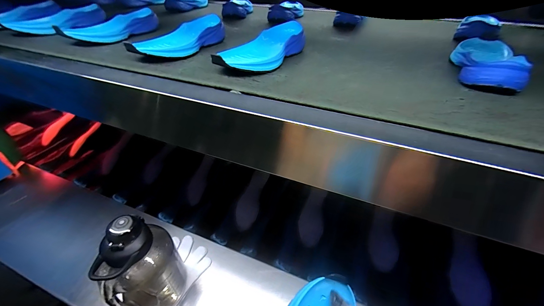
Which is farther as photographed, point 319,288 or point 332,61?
point 332,61

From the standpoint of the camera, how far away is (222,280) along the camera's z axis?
522 mm

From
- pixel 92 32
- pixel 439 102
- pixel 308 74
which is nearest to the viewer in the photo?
pixel 439 102

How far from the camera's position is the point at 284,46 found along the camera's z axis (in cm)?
42.3

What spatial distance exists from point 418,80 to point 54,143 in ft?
3.772

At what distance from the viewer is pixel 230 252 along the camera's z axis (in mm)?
565

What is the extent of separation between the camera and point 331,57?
0.462 meters

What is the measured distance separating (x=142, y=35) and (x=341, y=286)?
0.670 metres

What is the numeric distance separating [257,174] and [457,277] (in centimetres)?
56.2

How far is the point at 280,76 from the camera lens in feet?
1.274

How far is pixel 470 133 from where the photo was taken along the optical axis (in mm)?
265

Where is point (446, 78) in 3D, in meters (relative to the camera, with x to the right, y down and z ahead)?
(0.290, -0.124, 0.390)

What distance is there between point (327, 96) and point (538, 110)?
0.274 metres

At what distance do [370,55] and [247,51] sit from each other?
0.250 meters

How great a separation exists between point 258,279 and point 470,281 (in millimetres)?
491

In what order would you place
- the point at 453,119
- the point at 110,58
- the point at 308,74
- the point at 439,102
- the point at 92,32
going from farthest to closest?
1. the point at 92,32
2. the point at 110,58
3. the point at 308,74
4. the point at 439,102
5. the point at 453,119

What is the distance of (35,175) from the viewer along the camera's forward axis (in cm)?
72.5

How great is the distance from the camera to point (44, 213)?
63.1 centimetres

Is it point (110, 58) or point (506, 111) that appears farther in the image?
point (110, 58)

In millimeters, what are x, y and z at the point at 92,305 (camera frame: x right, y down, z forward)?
(-374, 318, 489)

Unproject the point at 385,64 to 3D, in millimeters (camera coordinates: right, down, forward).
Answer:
(213, -166, 439)

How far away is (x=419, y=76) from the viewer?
15.71 inches

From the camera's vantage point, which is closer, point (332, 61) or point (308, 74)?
point (308, 74)
